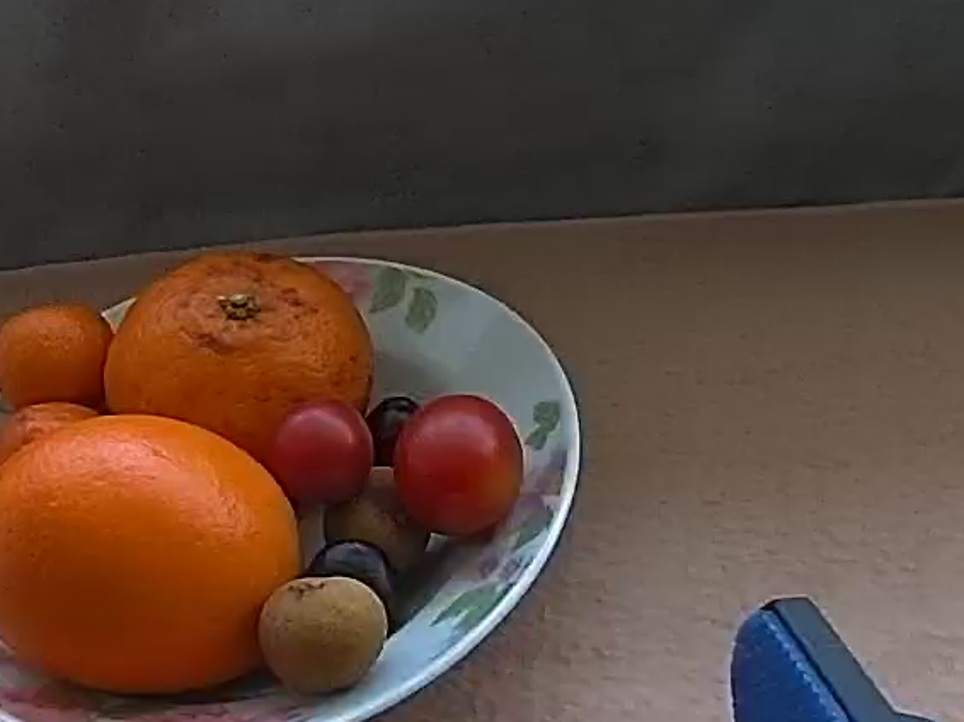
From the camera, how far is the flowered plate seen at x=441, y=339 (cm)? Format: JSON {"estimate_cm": 30.3}
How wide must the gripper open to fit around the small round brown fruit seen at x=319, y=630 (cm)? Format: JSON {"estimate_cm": 2.6}
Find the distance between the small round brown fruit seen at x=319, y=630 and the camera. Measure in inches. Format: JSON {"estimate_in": 8.1}
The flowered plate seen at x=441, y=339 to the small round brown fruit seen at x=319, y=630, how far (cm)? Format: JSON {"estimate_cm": 11.8}
